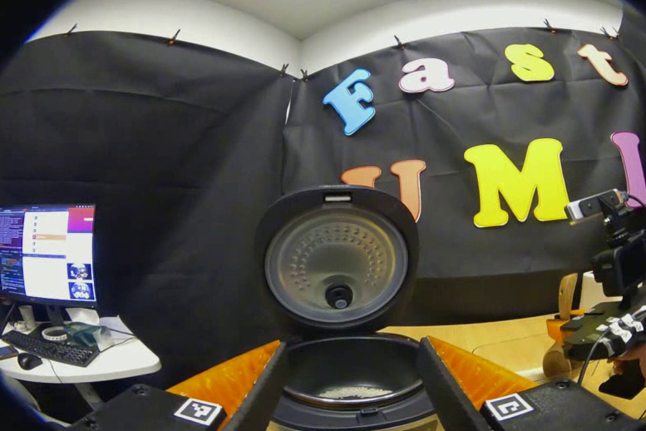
Q: A time-of-flight sensor at the camera times light round trips. Which gives the shorter round trip: the lid at (337, 230) or the rice cooker at (355, 422)?
A: the rice cooker
Q: If you convert top-origin pixel y to y-up coordinates using y' = height - y, which has the larger y', the rice cooker at (355, 422) or the lid at (337, 230)?
A: the lid
Q: If the camera may only move in a straight line, which of the lid at (337, 230) or the rice cooker at (355, 422) is the shorter trip to bump?
A: the rice cooker
Q: If you pan a magnifier downward starting at the photo's top edge, which of the lid at (337, 230) or the rice cooker at (355, 422) does it pass over first?
A: the lid
